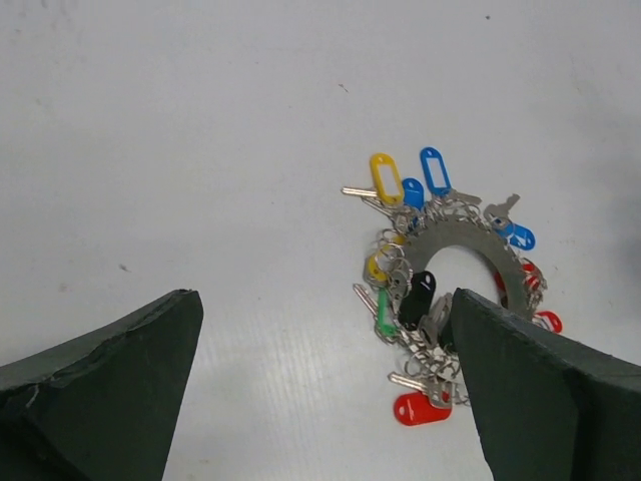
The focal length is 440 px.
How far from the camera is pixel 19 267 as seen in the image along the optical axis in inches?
11.07

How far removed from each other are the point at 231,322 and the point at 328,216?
0.115m

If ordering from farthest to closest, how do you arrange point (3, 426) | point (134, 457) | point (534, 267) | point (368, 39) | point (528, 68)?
point (528, 68) → point (368, 39) → point (534, 267) → point (134, 457) → point (3, 426)

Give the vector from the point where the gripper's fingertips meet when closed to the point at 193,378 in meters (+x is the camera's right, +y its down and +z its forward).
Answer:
(-0.086, 0.072, 0.141)

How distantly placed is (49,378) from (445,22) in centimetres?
51.8

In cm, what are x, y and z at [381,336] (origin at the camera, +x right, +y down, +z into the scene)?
(4.7, 7.4, 33.6)

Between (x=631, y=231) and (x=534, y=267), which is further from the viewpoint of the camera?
(x=631, y=231)

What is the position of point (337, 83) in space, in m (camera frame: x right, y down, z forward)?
(0.016, -0.147, 0.407)

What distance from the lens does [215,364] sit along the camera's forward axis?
0.297 m

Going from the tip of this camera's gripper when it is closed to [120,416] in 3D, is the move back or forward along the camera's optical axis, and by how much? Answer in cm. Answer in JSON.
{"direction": "back", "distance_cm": 5.4}

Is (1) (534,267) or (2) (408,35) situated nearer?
(1) (534,267)

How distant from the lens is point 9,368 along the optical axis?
0.081 m

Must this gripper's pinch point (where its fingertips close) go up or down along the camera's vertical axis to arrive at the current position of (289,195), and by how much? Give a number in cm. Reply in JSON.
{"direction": "up", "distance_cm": 5.6}

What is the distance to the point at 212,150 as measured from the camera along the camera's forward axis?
34.7 cm

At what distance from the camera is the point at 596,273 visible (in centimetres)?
42.6

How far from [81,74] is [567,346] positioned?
0.372m

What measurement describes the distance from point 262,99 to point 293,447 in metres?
0.277

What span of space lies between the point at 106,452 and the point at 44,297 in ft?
0.763

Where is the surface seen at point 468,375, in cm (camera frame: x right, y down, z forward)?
(4.5, 4.1, 13.0)

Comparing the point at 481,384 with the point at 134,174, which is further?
the point at 134,174

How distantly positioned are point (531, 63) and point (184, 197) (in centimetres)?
41.9

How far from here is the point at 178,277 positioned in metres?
0.308

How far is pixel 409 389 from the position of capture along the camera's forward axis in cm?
33.2

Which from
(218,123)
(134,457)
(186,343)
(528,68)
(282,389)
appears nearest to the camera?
(134,457)

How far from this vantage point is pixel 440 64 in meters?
0.454

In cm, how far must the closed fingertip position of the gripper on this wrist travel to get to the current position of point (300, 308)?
18.2

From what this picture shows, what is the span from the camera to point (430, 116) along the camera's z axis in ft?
1.400
